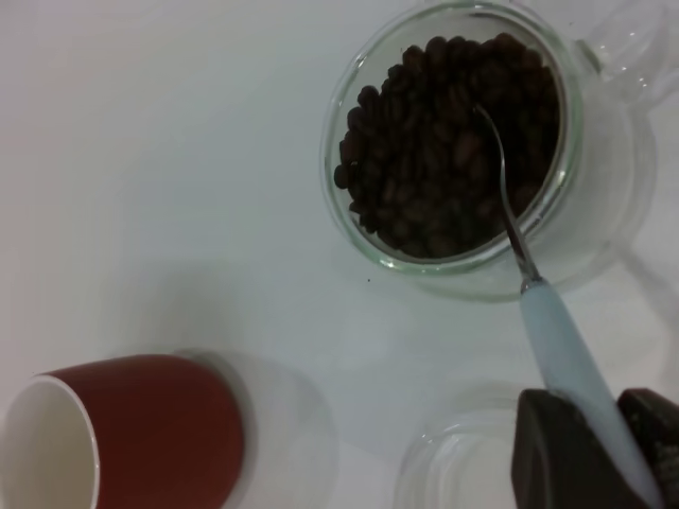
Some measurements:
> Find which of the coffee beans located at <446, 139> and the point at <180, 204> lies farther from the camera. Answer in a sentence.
When the coffee beans located at <446, 139> and the point at <180, 204> are compared by camera distance, the farther is the point at <180, 204>.
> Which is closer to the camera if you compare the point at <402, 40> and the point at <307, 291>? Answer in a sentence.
Of the two, the point at <402, 40> and the point at <307, 291>, the one nearest the camera is the point at <402, 40>.
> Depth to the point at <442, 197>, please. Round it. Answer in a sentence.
The z-distance from the camera to the point at <442, 197> is 20 centimetres.
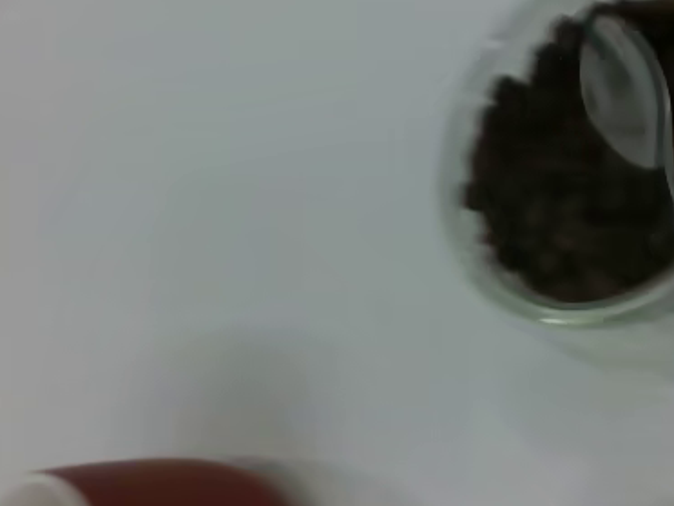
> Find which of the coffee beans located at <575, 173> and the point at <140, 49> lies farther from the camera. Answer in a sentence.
When the coffee beans located at <575, 173> and the point at <140, 49> are compared by camera distance, the farther is the point at <140, 49>.
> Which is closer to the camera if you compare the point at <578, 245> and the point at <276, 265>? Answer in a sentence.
Of the two, the point at <578, 245> and the point at <276, 265>, the one nearest the camera is the point at <578, 245>.
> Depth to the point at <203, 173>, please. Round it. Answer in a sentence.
The z-distance from the camera to the point at <203, 173> is 46 centimetres.
